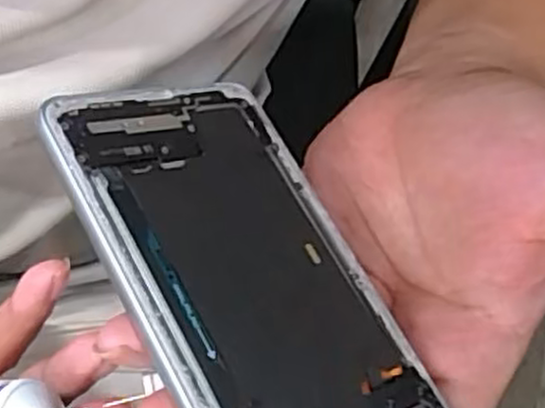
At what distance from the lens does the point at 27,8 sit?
0.259m

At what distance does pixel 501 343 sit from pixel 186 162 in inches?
3.99

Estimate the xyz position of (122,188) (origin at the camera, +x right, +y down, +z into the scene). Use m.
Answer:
(-0.038, -0.004, 0.188)

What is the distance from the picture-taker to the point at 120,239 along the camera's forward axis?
0.180 metres

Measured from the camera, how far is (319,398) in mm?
183

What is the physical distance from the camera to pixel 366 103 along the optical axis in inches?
10.61

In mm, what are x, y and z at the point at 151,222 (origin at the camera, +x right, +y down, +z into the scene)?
(-31, 5, 186)

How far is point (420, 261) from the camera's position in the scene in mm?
240

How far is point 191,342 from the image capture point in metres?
0.172

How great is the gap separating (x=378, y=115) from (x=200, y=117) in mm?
70

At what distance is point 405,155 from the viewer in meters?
0.249

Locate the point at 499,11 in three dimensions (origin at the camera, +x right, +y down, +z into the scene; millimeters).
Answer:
(77, -65, 284)

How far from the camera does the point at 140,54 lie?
0.864 feet

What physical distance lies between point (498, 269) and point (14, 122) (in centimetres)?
17.6

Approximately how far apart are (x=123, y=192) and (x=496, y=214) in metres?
0.106

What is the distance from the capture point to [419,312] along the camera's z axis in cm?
22.5

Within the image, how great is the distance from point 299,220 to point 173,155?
0.040 metres
